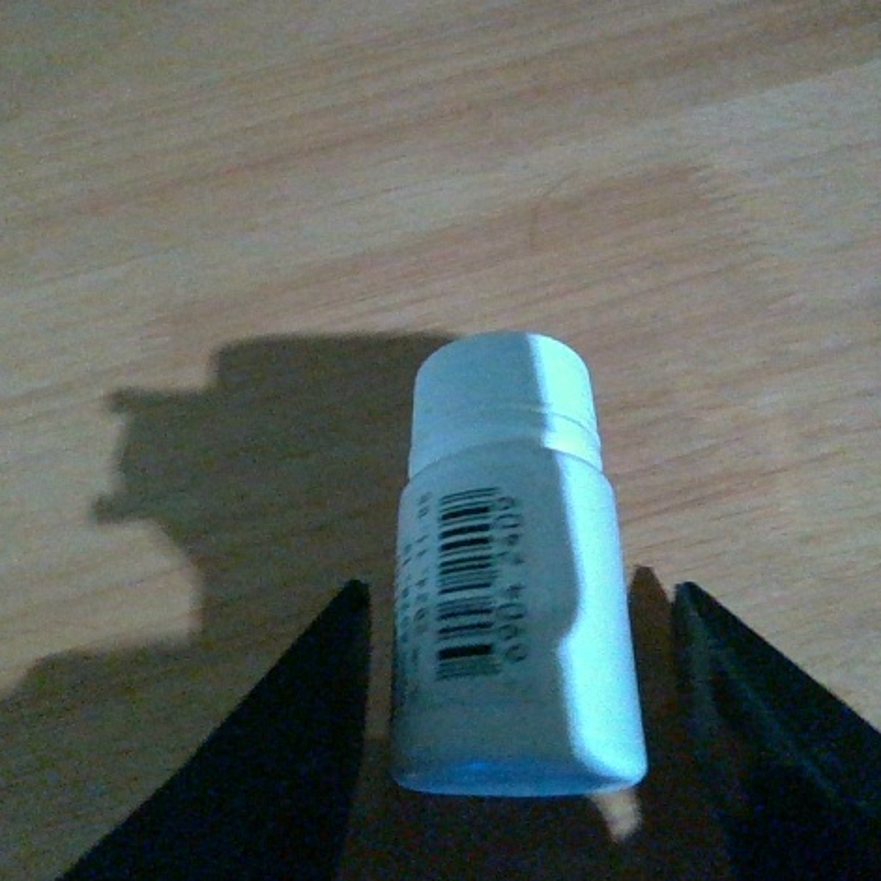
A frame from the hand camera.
1. How wide does the medicine bottle measure? Use centimetres. No need to be exact.
Around 3 cm
2. Depth to the medicine bottle, please. Use centimetres. No need to be exact.
Around 8 cm
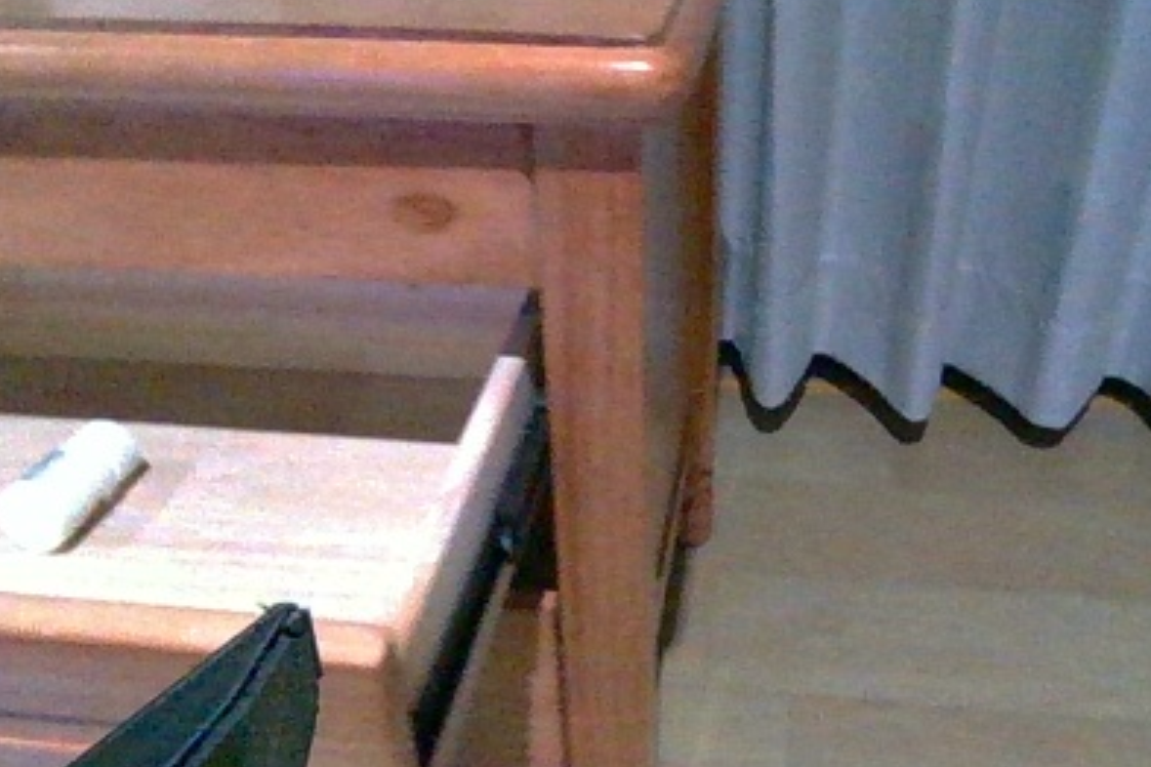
3. How wide does the bottle measure? Use centimetres. No need to be exact.
Around 3 cm
4. Depth to the bottle, please. Use centimetres. No need to be exact.
Around 44 cm
